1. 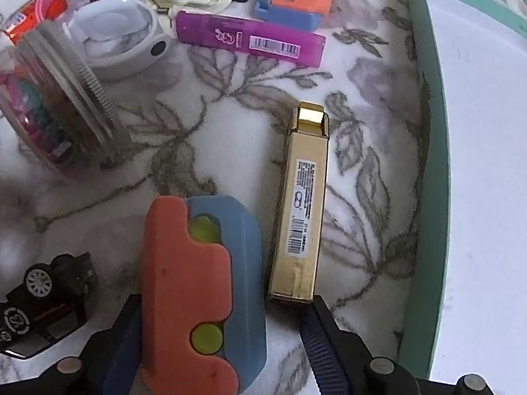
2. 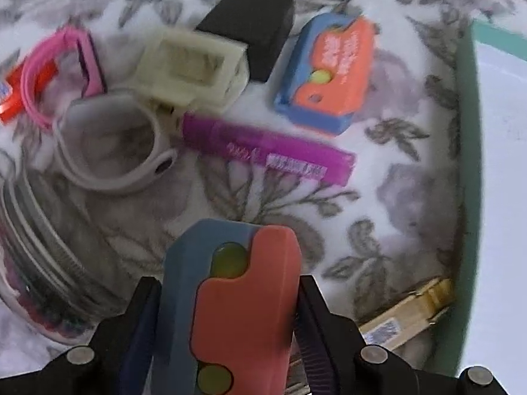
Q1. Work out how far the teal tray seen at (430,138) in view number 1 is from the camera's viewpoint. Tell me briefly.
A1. About 12.9 centimetres.

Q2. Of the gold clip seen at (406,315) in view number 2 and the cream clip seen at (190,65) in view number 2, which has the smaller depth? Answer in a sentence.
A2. It looks like the gold clip is nearer.

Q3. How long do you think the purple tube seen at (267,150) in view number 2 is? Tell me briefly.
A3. around 8.3 centimetres

